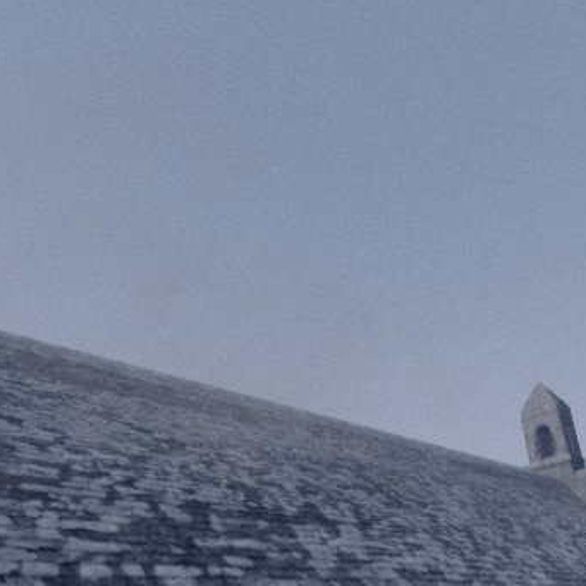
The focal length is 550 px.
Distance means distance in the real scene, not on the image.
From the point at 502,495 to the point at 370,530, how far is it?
7.21 m

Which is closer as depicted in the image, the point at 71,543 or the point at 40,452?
the point at 71,543

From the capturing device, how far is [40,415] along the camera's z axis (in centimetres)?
804

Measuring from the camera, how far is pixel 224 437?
9983mm

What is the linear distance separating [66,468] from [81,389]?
10.6 feet

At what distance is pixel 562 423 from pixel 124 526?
19.4m

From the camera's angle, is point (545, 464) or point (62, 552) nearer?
point (62, 552)

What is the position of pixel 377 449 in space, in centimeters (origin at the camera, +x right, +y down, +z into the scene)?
(218, 408, 1342)

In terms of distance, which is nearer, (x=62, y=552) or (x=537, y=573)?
(x=62, y=552)

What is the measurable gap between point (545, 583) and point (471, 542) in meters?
1.43

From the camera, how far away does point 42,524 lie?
537 cm

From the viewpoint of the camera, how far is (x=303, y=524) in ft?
24.4

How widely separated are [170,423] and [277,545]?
375 centimetres

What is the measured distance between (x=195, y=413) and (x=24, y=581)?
248 inches

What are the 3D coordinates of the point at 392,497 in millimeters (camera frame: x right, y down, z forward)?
(1955, 4034, 10066)

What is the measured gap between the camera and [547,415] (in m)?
20.8

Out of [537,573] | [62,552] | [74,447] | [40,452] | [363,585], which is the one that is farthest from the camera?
[537,573]

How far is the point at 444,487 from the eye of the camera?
12.2 metres

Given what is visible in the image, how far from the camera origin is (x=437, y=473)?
43.6 ft

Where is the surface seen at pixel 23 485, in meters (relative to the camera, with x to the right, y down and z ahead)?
(-2.85, 2.12, 5.99)

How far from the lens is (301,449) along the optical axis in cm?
1101

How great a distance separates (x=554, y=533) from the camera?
11.9 metres

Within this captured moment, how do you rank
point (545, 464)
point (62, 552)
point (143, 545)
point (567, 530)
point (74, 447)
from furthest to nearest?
point (545, 464), point (567, 530), point (74, 447), point (143, 545), point (62, 552)
